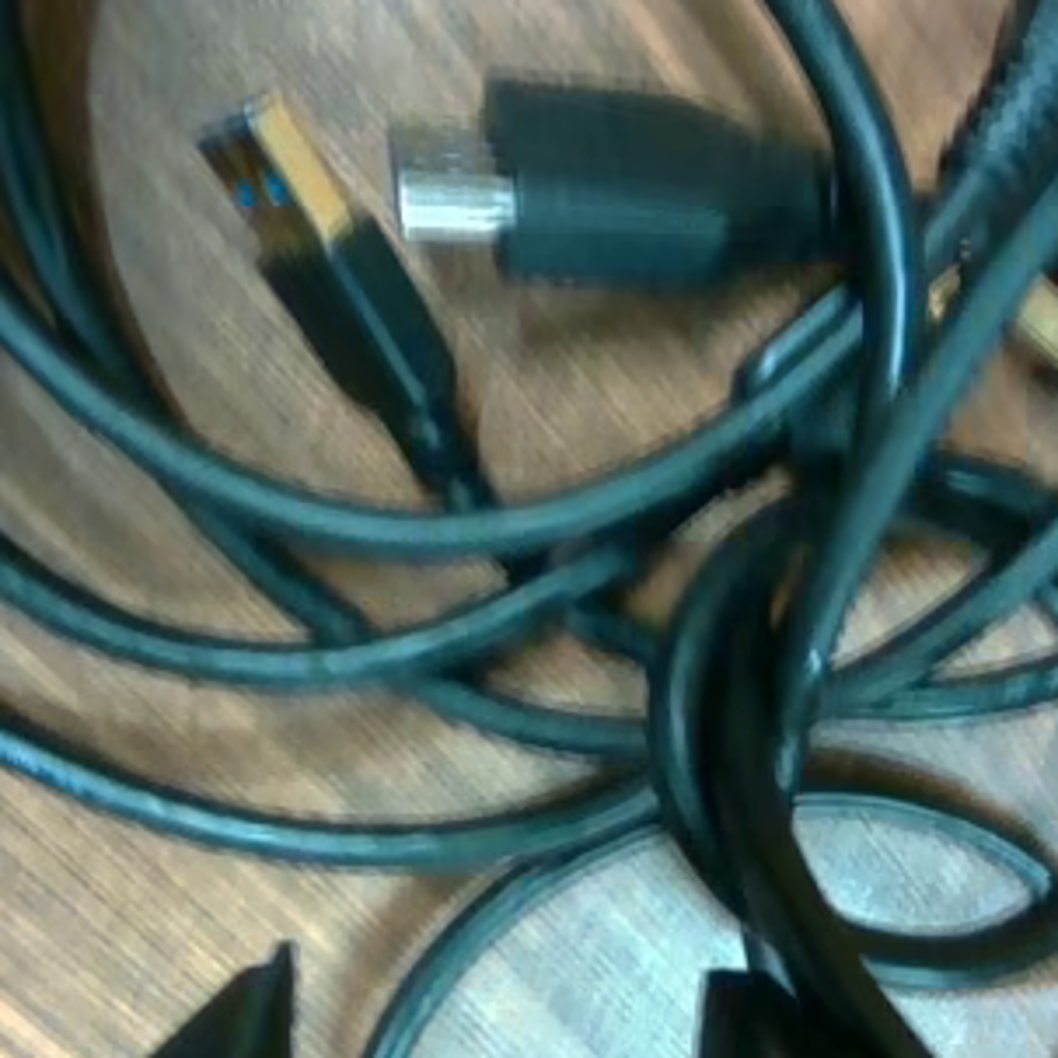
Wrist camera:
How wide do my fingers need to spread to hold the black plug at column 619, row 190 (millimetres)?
20 mm.
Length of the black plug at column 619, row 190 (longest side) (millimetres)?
43 mm.
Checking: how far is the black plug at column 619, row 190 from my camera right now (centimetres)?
10.6 cm.
